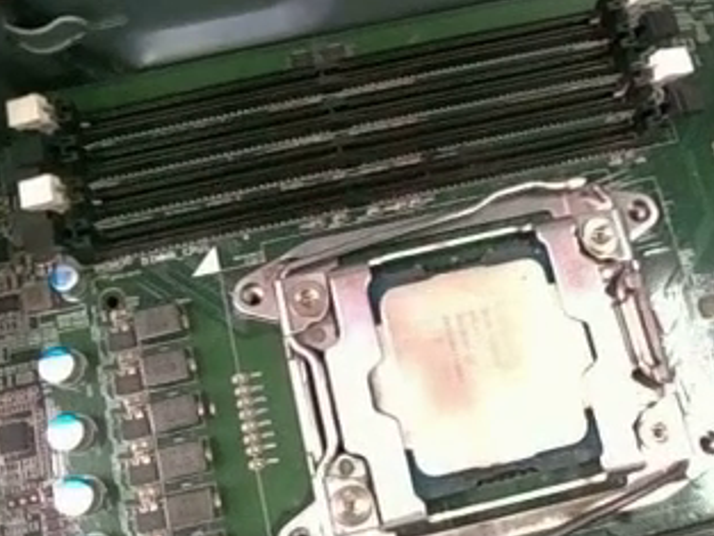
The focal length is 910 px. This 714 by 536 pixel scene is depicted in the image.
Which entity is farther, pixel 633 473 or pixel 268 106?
pixel 268 106

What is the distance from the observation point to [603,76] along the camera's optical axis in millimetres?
222

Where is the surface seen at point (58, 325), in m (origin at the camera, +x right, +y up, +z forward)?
(-0.069, -0.013, 0.211)

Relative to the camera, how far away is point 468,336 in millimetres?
201

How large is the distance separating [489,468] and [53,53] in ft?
0.456

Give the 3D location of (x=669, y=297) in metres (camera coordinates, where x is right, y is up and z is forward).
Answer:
(0.073, -0.007, 0.211)

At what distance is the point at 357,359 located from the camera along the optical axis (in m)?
0.202

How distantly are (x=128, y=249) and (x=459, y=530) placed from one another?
0.098 m

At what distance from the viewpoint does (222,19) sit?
0.221 meters

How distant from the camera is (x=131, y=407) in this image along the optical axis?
0.205 meters

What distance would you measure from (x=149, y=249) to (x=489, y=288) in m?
0.080

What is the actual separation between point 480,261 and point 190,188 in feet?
0.230

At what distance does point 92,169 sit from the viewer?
21.4 cm

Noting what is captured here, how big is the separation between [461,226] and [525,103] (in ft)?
0.114

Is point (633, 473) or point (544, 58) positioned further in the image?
point (544, 58)

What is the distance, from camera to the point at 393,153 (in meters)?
0.219

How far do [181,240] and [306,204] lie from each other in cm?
3.1

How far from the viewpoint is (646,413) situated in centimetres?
19.9

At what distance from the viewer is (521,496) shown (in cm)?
19.5

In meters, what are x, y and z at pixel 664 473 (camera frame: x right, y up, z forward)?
(0.068, -0.045, 0.199)
